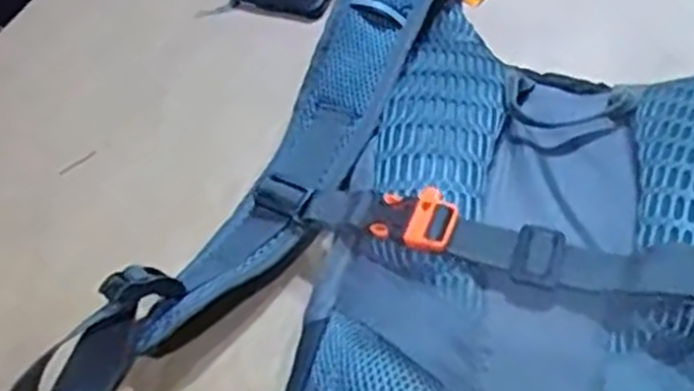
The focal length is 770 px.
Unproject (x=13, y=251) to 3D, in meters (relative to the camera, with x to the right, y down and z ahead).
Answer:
(-0.179, 0.029, 0.436)

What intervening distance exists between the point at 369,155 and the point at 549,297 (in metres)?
0.136

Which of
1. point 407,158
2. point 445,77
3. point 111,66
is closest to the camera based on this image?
point 407,158

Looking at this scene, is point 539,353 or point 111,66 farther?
point 111,66

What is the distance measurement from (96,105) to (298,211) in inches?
7.34

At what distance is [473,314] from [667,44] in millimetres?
305

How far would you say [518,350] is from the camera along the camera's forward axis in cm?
36.1

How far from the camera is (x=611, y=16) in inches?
22.99

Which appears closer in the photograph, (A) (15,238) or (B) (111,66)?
(A) (15,238)

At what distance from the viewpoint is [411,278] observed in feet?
1.278

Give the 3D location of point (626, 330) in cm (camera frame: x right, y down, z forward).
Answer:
(12.9, 6.2, 35.3)

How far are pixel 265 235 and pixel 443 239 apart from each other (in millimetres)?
104

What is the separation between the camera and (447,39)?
1.638 ft

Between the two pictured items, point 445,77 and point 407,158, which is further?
point 445,77

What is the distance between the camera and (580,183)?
0.435 meters

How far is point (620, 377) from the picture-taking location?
0.344 metres

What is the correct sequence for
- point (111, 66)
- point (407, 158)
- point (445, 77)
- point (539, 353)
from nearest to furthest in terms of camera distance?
1. point (539, 353)
2. point (407, 158)
3. point (445, 77)
4. point (111, 66)

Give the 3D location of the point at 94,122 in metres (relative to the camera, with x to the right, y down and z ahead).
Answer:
(-0.166, -0.050, 0.522)

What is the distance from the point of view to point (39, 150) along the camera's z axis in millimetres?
498

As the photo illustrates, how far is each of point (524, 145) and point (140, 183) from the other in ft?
0.801

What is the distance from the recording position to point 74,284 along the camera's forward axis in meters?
0.459

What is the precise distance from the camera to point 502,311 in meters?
0.374

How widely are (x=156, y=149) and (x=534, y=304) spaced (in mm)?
273
